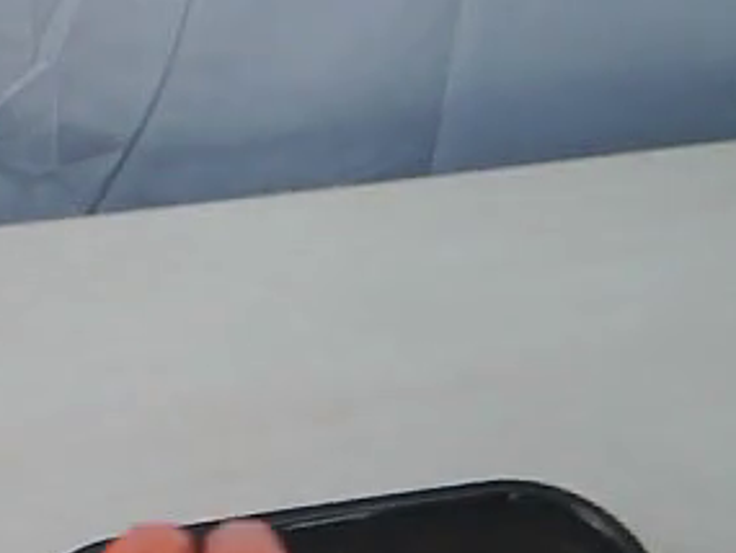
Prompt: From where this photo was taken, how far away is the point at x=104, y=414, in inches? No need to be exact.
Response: 22 in

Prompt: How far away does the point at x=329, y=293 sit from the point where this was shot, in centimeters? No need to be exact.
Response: 66 cm

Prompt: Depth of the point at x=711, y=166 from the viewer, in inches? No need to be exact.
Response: 32 in

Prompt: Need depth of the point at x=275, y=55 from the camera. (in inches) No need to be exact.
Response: 28 in

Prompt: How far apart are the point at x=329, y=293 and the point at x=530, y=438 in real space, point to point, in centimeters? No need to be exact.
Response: 13 cm

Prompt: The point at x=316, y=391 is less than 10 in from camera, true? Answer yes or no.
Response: No

